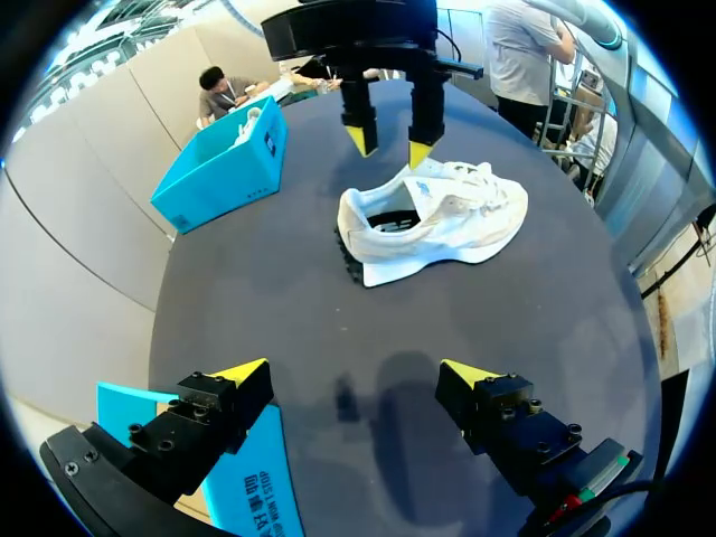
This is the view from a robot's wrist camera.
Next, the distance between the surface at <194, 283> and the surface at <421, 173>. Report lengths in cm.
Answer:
44.9 cm
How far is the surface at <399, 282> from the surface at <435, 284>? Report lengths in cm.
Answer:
4.8 cm
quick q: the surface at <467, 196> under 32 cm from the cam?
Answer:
Yes
